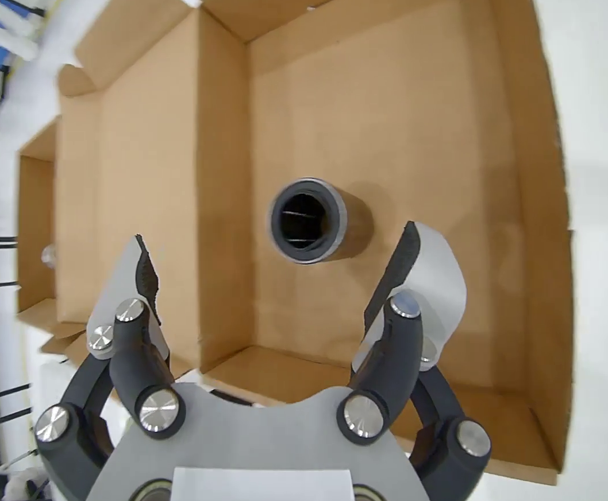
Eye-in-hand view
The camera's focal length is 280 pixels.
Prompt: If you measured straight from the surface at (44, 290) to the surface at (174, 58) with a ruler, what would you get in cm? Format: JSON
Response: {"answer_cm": 53.0}

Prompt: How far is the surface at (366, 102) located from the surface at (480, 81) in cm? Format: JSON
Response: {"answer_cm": 7.7}

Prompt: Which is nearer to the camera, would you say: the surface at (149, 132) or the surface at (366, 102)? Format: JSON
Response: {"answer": "surface at (366, 102)"}

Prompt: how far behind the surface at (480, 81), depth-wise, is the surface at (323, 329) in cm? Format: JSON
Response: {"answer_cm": 5.6}

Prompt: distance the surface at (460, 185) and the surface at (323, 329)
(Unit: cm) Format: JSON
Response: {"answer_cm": 14.8}

